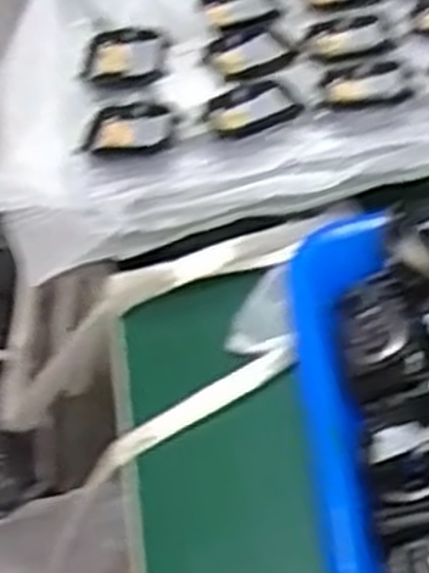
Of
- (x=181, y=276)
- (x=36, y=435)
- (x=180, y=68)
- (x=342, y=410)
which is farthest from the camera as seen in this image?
(x=36, y=435)

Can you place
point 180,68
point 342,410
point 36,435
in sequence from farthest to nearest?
1. point 36,435
2. point 180,68
3. point 342,410

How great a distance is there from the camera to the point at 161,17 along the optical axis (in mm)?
547

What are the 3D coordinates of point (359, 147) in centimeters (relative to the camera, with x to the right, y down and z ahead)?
(6.9, -6.6, 48.8)

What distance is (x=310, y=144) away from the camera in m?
0.488

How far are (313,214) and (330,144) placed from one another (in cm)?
3.5

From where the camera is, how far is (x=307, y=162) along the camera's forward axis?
0.489m

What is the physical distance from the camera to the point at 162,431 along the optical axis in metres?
0.445

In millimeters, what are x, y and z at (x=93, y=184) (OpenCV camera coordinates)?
(-58, -49, 493)

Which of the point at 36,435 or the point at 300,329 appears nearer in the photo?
the point at 300,329

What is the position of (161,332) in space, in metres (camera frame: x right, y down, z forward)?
(-0.025, 0.021, 0.497)

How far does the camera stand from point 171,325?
0.496 m

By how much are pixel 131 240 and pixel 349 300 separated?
111 mm

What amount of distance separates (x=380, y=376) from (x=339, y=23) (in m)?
0.213

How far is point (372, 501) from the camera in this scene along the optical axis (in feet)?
1.243

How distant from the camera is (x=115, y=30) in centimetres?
55.1

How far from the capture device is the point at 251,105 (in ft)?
1.641

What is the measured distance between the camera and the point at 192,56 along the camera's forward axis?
53.0 cm

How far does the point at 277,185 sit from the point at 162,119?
0.067 meters

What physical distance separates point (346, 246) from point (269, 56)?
12.7cm

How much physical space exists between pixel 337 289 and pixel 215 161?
0.276 ft
